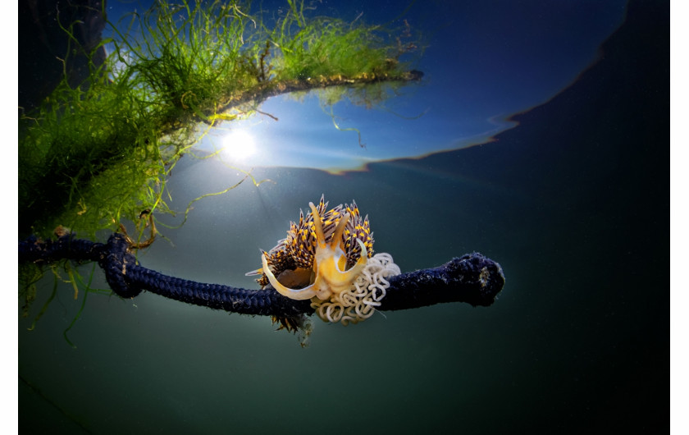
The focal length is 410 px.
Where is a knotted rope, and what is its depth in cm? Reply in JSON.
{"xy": [137, 279], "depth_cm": 15.5}
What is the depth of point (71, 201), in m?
0.178
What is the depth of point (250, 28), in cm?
17.8
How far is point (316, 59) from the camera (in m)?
0.179
